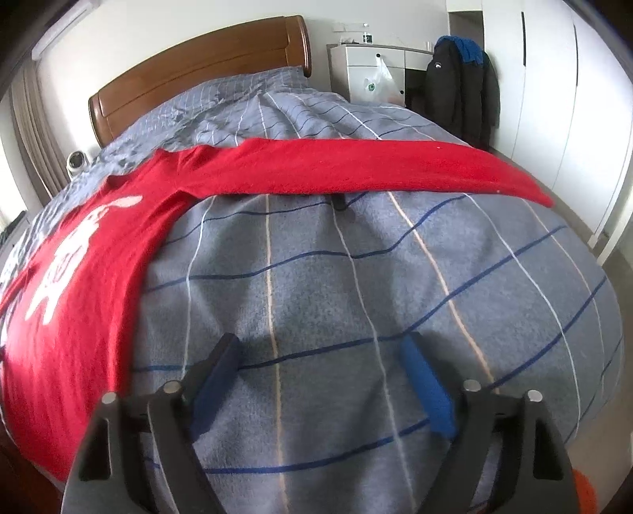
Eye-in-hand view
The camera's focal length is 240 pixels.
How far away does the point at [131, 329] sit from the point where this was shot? 110 mm
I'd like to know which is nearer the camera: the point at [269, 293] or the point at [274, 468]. the point at [274, 468]
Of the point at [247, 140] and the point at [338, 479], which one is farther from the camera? the point at [247, 140]
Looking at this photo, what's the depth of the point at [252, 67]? 1203 mm
